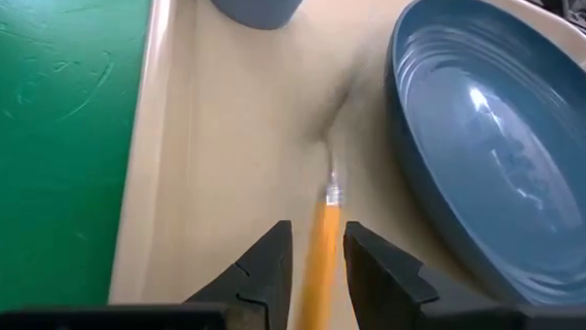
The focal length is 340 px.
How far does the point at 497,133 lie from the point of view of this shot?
approximately 25.4 cm
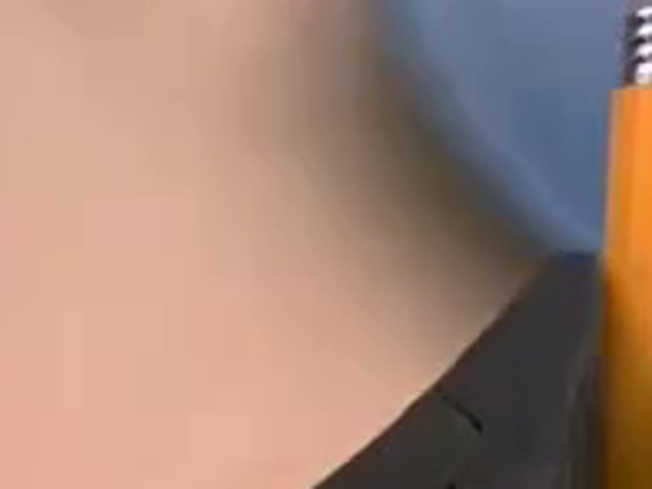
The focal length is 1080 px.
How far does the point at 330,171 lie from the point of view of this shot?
approximately 25.6 cm
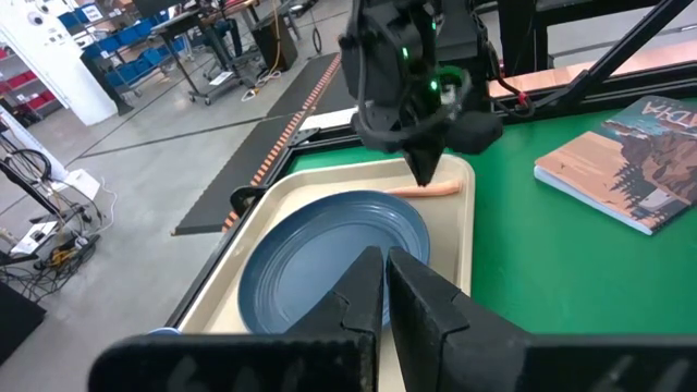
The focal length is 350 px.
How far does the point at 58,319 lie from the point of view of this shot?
approximately 228.1 cm
